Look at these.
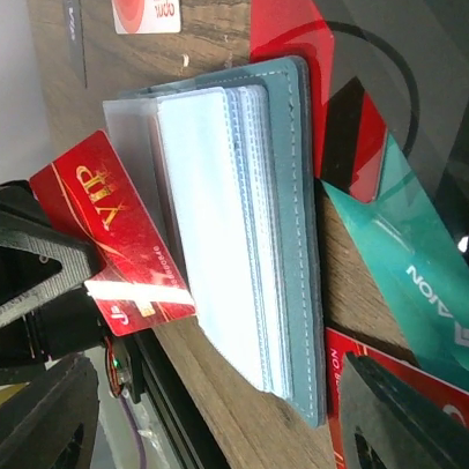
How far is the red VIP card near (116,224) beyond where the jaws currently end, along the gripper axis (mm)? 102 mm
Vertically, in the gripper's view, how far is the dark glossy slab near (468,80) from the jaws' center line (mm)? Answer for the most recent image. 61 mm up
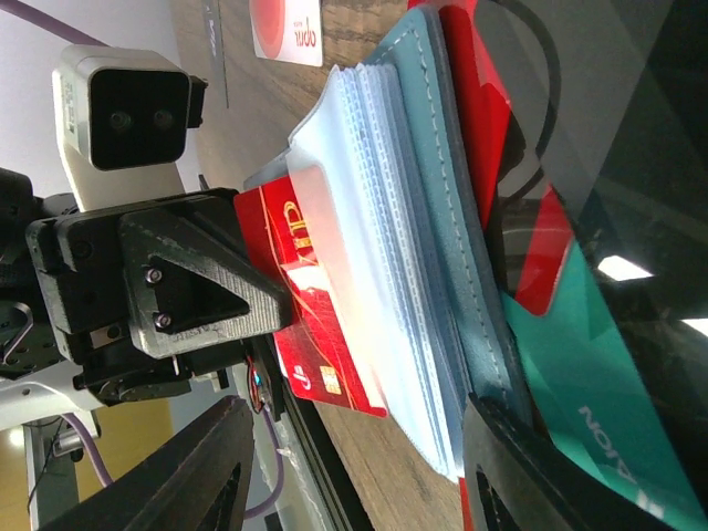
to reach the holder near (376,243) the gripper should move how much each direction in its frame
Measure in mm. 4 mm right / 34 mm up / 20 mm forward
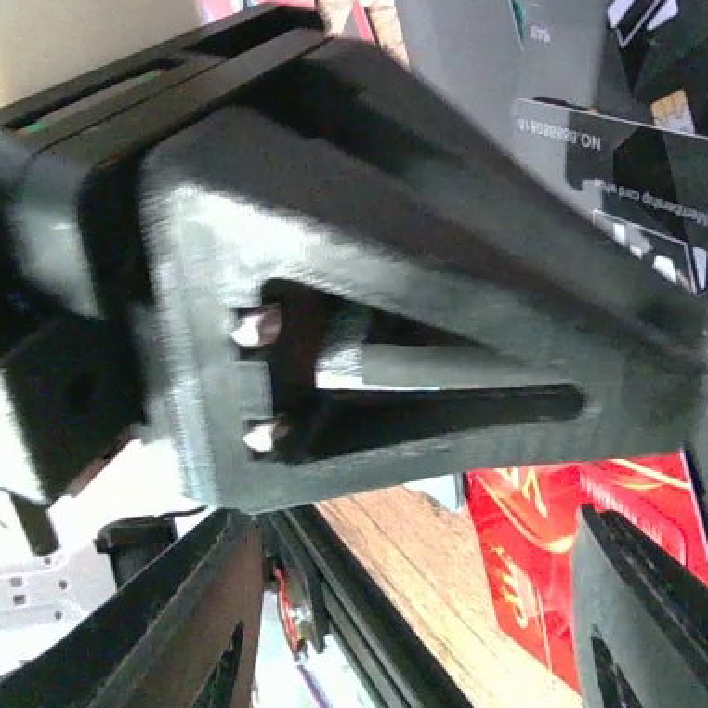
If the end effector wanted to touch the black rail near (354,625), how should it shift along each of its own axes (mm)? 35 mm left / 289 mm down / 231 mm forward
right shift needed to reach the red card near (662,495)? yes
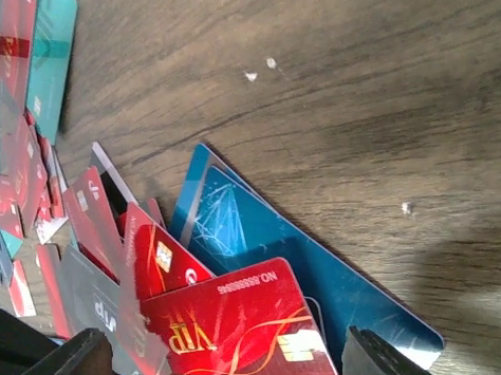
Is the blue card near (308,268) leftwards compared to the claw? no
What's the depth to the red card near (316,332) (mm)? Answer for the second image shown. 154 mm
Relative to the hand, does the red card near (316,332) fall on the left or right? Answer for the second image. left
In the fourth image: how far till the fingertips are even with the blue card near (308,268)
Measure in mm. 28 mm
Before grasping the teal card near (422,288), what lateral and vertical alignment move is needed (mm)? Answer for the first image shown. 40 mm right / 21 mm up
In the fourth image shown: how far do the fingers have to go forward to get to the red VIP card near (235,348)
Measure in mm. 35 mm
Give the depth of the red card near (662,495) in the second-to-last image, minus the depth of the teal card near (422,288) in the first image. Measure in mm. 62 mm
